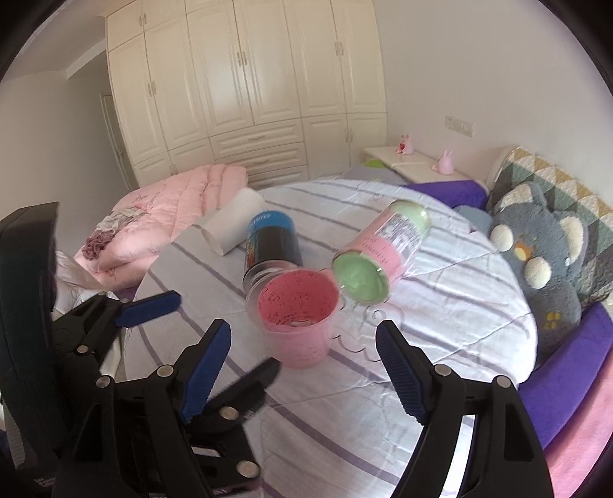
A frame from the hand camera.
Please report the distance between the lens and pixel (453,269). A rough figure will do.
The camera is 26 centimetres from pixel (453,269).
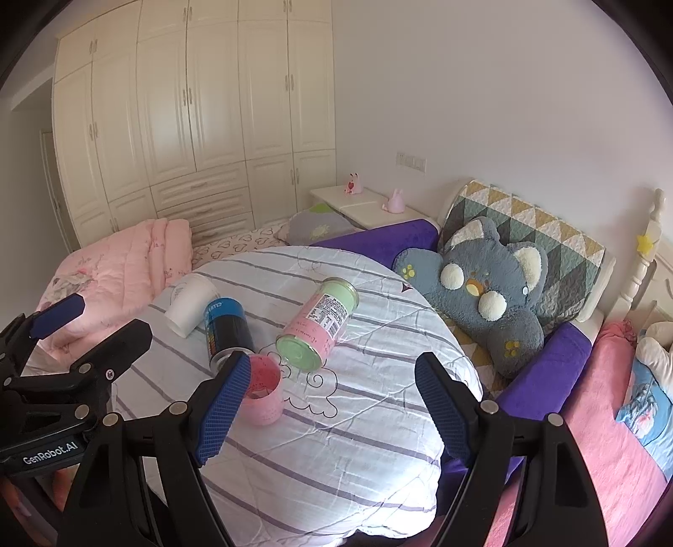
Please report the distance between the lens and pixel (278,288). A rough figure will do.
The camera is 49 centimetres from pixel (278,288).
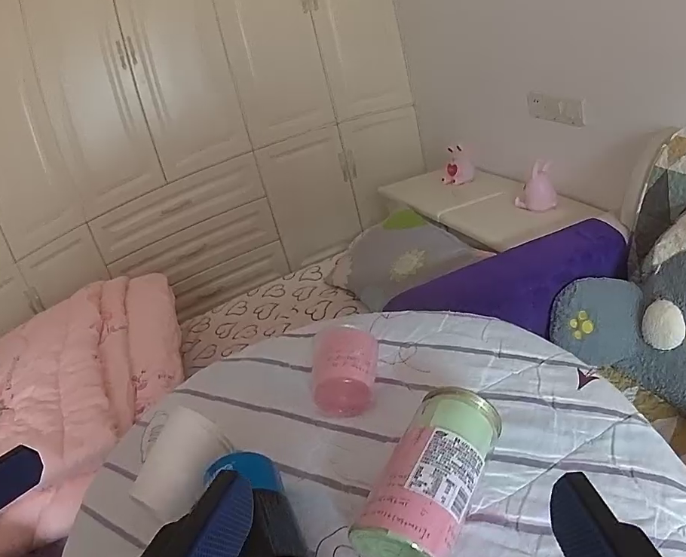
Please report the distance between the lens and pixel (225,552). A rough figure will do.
The camera is 9 centimetres from pixel (225,552).
